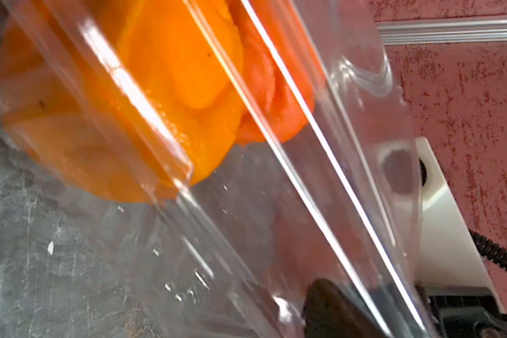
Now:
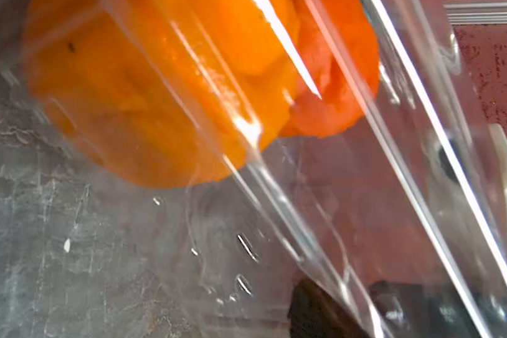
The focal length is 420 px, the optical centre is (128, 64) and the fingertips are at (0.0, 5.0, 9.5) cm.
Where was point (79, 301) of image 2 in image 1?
[62, 303]
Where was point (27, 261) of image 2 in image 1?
[13, 260]
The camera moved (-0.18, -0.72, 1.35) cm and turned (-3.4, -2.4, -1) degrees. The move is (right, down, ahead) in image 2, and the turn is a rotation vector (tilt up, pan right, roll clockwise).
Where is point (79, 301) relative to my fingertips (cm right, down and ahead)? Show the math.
In image 1: (62, 303)
Lens distortion: small
Without the rotation = (62, 303) rotated by (3.4, 2.4, 1) degrees = (78, 269)
Shift in y = 269 - 301 = -32 px
Pixels from centre = 269 - 64 = 205 px
Depth = (focal length · move down - pixels from centre · move ahead) / shift = (420 · (-0.72) - 205 · 1.35) / (-32) = (-302.4 - 276.75) / (-32) = -579.15 / (-32) = 18.1 cm
Right of the camera ≈ -2.1 cm
Down from the camera ≈ 9.6 cm
From the fingertips = (right, down, depth) - fingertips = (-2.1, 9.6, 18.1) - (0.0, 5.0, 9.5) = (-2.1, 4.6, 8.6) cm
Between the fingers? no
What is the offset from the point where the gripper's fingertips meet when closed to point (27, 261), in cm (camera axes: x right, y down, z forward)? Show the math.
In image 1: (13, 260)
Lens distortion: small
Without the rotation = (13, 260) rotated by (3.4, 2.4, 1) degrees = (31, 227)
Shift in y = 227 - 261 = -34 px
Pixels from centre = 227 - 64 = 163 px
Depth = (focal length · move down - pixels from centre · move ahead) / shift = (420 · (-0.72) - 163 · 1.35) / (-34) = (-302.4 - 220.05) / (-34) = -522.45 / (-34) = 15.4 cm
Right of the camera ≈ -3.7 cm
Down from the camera ≈ 6.8 cm
From the fingertips = (right, down, depth) - fingertips = (-3.7, 6.8, 15.4) - (0.0, 5.0, 9.5) = (-3.7, 1.8, 5.9) cm
Between the fingers? no
